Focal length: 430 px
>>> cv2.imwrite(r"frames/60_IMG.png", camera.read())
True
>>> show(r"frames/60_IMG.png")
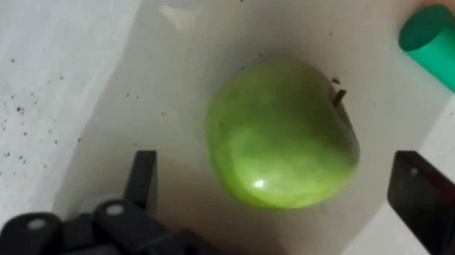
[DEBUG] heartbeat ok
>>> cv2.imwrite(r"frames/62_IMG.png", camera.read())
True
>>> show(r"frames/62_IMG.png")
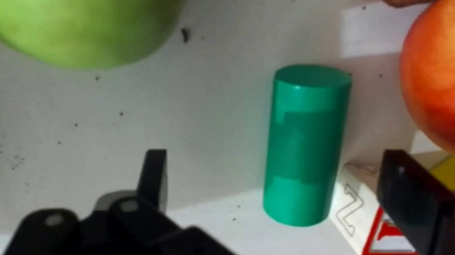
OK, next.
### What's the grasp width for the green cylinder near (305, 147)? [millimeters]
Somewhere near 28 mm.

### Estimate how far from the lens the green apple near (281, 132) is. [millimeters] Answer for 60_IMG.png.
It's about 190 mm away.

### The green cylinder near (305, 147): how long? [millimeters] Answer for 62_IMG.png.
It comes to about 66 mm.

